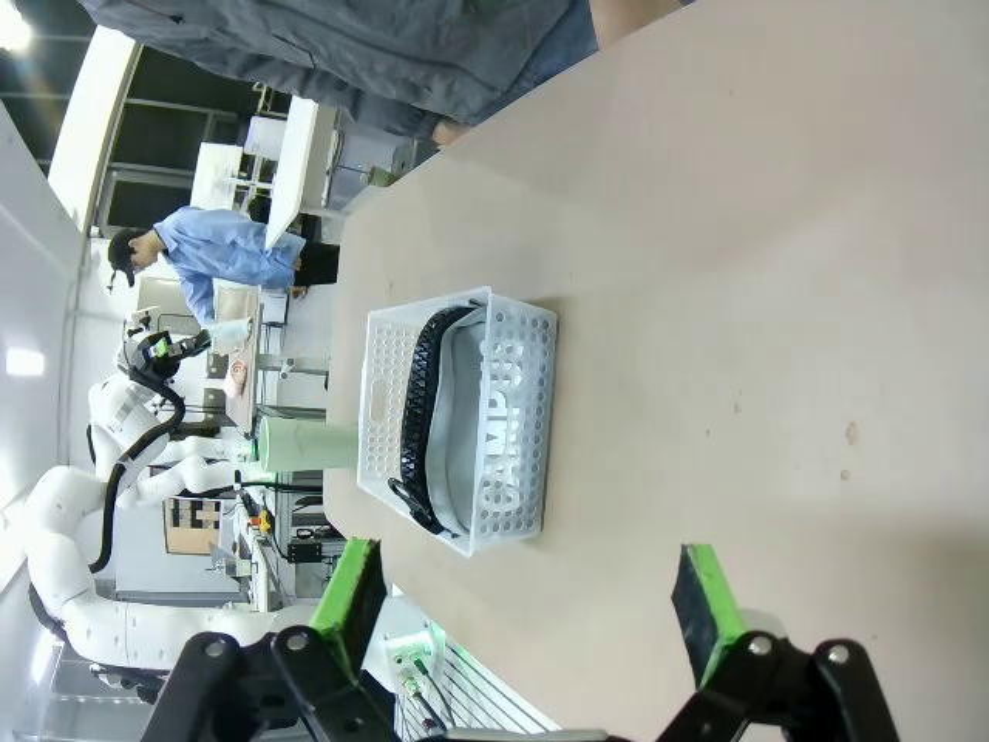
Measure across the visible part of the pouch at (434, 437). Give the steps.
True span ~ 17.8 cm
Endpoints: (427, 529), (444, 310)
Span in the image = sqrt((444 - 427)**2 + (529 - 310)**2) = 220 px
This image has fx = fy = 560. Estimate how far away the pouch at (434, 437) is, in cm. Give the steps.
Depth = focal length * true span / span in the image = 560 * 17.8 / 220 = 45.3 cm
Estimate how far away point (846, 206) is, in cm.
25.4
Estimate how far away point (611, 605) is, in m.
0.391
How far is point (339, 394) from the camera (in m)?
1.001
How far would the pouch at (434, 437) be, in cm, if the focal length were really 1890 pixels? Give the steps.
Depth = focal length * true span / span in the image = 1890 * 17.8 / 220 = 152.9 cm
